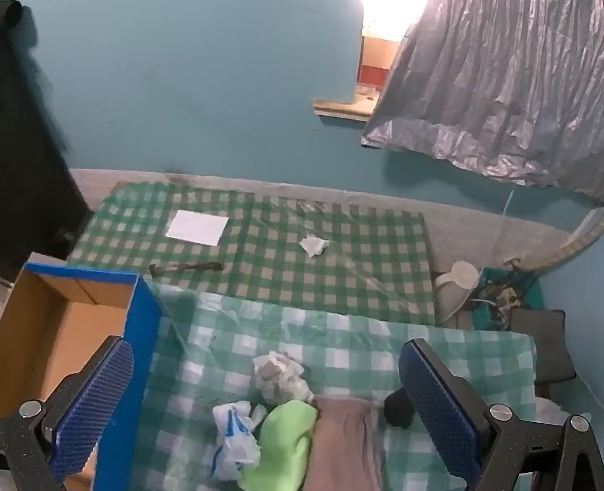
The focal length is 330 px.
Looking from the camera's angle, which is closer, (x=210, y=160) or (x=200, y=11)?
(x=200, y=11)

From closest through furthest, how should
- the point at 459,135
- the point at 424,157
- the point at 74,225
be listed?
1. the point at 459,135
2. the point at 424,157
3. the point at 74,225

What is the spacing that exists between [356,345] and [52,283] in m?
0.497

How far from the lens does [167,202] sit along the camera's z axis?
1.078 m

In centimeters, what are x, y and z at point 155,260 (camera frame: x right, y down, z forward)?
(-45.0, 4.6, 94.1)

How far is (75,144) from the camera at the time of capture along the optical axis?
3.297ft

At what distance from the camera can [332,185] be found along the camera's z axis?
3.469 ft

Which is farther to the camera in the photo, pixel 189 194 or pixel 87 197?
pixel 87 197

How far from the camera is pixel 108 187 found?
3.855ft

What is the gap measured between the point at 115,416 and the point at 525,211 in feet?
4.247

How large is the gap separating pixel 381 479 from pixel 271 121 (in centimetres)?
87.9

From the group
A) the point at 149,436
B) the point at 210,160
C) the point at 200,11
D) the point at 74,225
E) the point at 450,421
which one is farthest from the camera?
the point at 74,225

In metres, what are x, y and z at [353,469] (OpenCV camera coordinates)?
(0.068, 0.261, 0.318)

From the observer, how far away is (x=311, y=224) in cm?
104.2

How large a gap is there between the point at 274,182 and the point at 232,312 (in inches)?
26.48

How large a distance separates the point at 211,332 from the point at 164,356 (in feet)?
0.265

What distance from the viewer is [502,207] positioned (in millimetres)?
1009

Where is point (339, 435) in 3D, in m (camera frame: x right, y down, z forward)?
(0.048, 0.219, 0.335)

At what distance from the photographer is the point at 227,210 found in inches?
41.54

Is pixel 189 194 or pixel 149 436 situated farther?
pixel 189 194

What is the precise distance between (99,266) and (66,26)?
2.575ft

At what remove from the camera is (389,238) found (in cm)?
102.7

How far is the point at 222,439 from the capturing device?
0.345m
